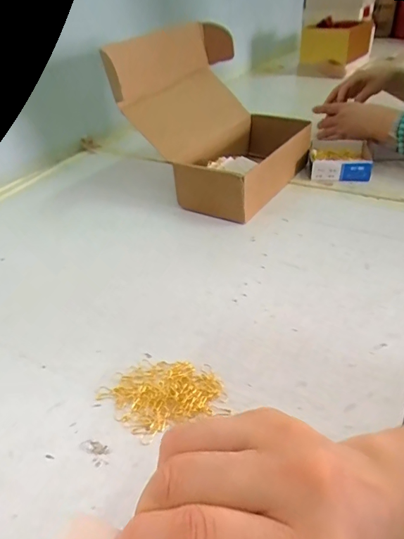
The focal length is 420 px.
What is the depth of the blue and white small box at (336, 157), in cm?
73.7
